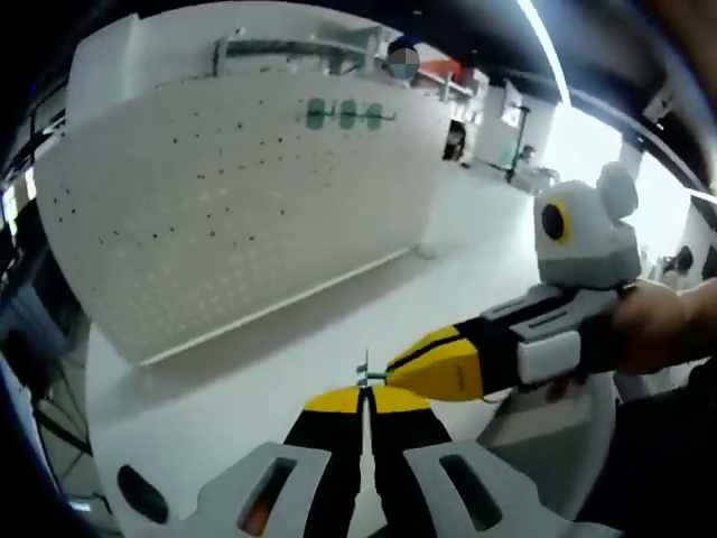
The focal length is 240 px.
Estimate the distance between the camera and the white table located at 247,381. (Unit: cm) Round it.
30 cm.
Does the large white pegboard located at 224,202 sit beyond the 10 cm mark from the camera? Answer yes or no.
Yes
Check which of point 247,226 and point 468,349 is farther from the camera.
Point 247,226, I'd say.
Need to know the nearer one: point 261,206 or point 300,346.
I'd say point 261,206.
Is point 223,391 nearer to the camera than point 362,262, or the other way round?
Point 223,391 is nearer the lens.
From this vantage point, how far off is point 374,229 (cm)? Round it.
47 cm or so.
